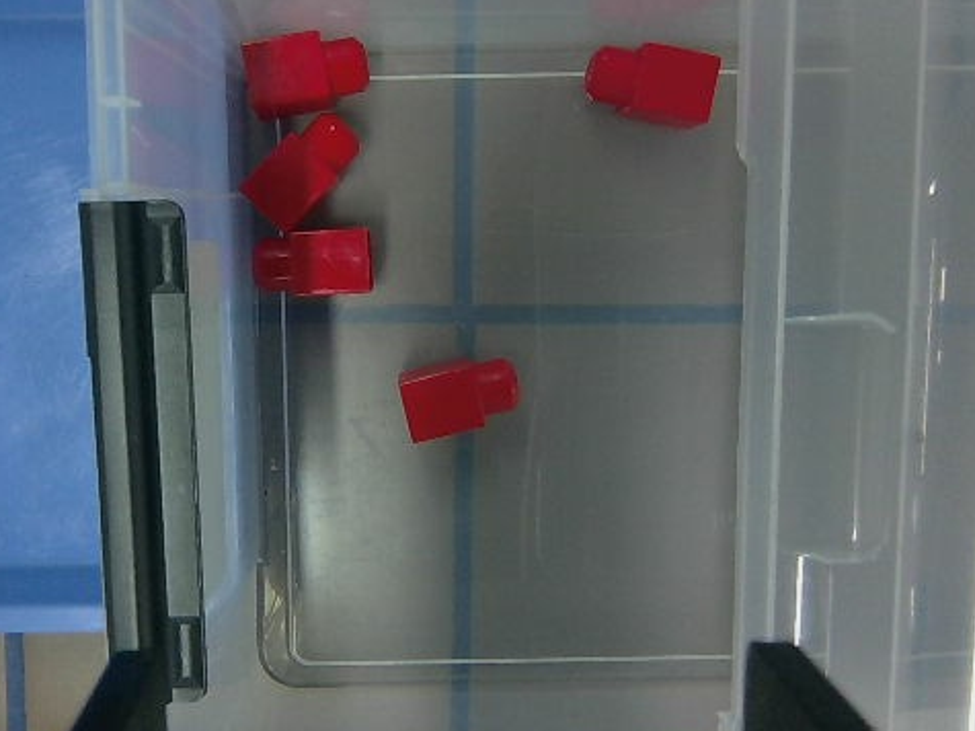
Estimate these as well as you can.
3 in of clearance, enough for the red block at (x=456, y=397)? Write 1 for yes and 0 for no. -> 1
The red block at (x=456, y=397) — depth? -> 0.454 m
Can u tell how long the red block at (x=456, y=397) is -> 0.057 m
